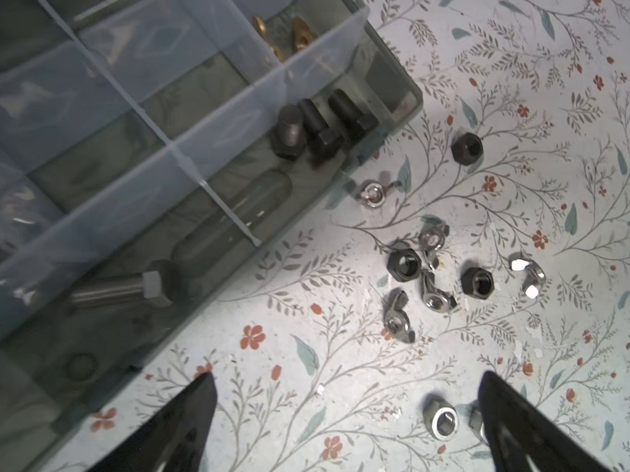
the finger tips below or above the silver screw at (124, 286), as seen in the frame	Below.
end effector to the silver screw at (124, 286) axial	0.061 meters.
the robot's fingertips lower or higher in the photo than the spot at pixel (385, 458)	Higher.
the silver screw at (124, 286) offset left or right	Left: 0.127 meters.
